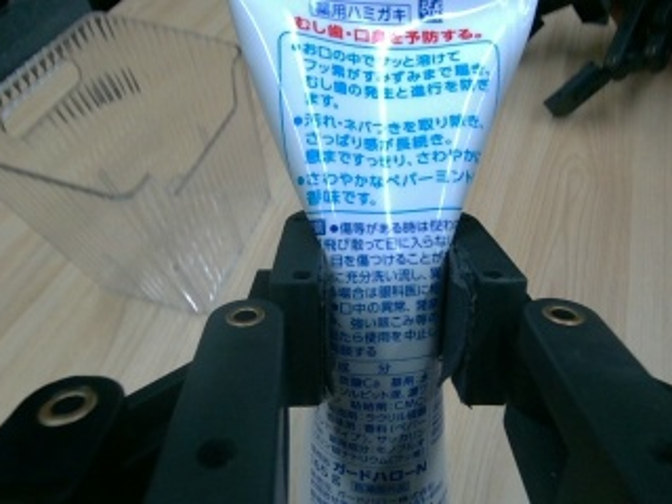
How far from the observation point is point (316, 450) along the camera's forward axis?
0.109 m

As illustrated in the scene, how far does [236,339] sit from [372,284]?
32mm

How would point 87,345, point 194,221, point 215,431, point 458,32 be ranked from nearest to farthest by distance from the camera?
point 215,431
point 458,32
point 194,221
point 87,345

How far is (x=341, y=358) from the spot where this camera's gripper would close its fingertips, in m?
0.026

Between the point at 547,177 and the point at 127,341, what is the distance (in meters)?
0.281

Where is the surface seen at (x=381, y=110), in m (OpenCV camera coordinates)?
(0.009, -0.027, 0.086)

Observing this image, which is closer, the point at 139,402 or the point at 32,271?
the point at 139,402

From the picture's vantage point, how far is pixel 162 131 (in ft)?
0.957

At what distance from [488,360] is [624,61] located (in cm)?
30.1

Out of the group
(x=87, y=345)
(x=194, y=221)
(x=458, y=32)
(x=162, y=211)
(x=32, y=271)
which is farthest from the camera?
(x=32, y=271)

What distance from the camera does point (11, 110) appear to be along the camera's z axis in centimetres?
21.5

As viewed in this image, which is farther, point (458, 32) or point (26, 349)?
point (26, 349)

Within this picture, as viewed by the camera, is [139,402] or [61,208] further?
[61,208]

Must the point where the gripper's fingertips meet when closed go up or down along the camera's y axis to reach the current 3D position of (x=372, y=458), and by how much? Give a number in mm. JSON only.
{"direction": "down", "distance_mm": 39}

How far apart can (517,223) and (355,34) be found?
225 mm

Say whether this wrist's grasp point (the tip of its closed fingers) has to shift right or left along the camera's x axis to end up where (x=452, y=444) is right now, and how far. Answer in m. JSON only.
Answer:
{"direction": "right", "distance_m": 0.042}

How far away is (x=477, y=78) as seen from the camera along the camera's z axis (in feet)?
0.281

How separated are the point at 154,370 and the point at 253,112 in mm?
151

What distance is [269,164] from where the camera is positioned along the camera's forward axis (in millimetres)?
331

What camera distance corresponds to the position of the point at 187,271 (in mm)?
231

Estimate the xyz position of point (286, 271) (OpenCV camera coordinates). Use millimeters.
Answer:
(-9, 4, 82)

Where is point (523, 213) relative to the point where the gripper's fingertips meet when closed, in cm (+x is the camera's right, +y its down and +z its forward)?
(10.6, -3.1, 17.1)

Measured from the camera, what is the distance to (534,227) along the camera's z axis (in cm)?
27.7

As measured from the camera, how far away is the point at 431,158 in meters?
0.087

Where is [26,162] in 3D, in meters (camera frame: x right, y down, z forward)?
(-0.154, -0.044, 0.227)

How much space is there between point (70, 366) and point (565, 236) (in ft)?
0.971

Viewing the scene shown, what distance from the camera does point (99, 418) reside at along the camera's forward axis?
5.8 cm
